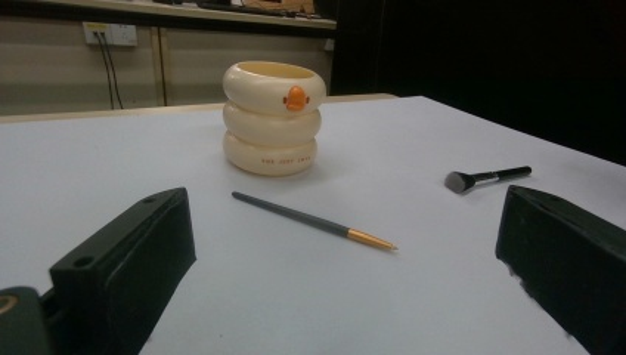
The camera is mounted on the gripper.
Along the camera's viewing axis, point column 422, row 53 is 1.347 meters out.
The depth of point column 479, row 43 minus the depth of point column 389, row 330 comes out to 0.927 meters.
A straight line from point column 479, row 43 to point column 610, row 218 would be 0.961 meters long.
In camera coordinates, point column 610, row 218 has a depth of 0.345 meters.
